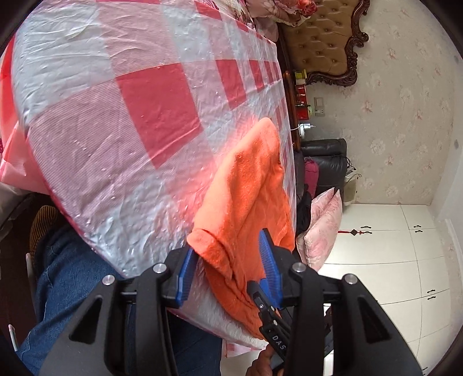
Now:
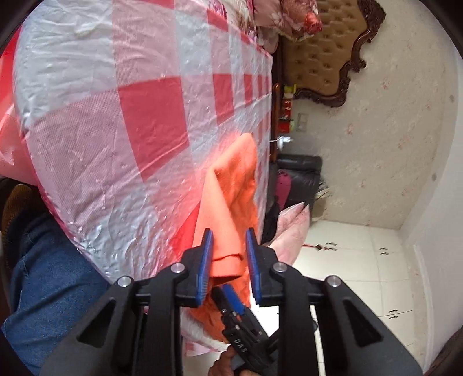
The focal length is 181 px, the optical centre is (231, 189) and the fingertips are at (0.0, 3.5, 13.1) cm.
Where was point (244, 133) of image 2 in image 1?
[262, 118]
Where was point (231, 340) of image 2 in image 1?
[268, 337]
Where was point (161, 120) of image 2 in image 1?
[167, 105]
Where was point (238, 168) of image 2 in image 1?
[262, 151]
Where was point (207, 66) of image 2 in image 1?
[207, 53]
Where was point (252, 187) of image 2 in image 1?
[279, 172]
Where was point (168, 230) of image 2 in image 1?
[192, 221]
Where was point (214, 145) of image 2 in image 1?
[231, 130]
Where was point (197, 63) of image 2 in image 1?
[196, 50]
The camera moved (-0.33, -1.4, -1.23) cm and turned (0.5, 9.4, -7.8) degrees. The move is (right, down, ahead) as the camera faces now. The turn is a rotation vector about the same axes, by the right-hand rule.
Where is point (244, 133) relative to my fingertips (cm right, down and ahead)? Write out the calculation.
Match in image 1: (262, 118)
Lens distortion: too large to triangulate
Depth ≈ 27.6 cm
Right of the camera ≈ 2.1 cm
Down from the camera ≈ -8.9 cm
From the fingertips = (right, down, depth) - fingertips = (2.1, -8.9, 27.6) - (0.0, 3.5, 13.1) = (2.1, -12.4, 14.5) cm
Between the fingers? no
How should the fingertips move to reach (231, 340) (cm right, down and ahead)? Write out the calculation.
Match in image 1: (268, 337)
Lens distortion: too large to triangulate
Depth ≈ 18.6 cm
Right of the camera ≈ 0.0 cm
Down from the camera ≈ 21.1 cm
From the fingertips = (right, down, depth) - fingertips = (0.0, 21.1, 18.6) - (0.0, 3.5, 13.1) = (0.0, 17.6, 5.5) cm
Between the fingers? no
